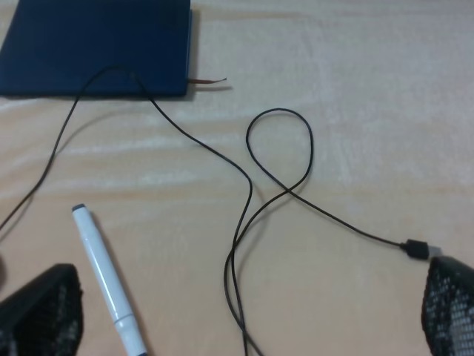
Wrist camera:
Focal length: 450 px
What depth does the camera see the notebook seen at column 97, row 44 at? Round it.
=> 51 cm
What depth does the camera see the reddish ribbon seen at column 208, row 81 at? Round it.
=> 50 cm
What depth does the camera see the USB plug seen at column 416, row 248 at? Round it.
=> 40 cm
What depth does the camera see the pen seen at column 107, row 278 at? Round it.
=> 37 cm
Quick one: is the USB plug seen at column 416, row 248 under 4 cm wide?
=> yes
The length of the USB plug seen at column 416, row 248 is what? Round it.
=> 4 cm
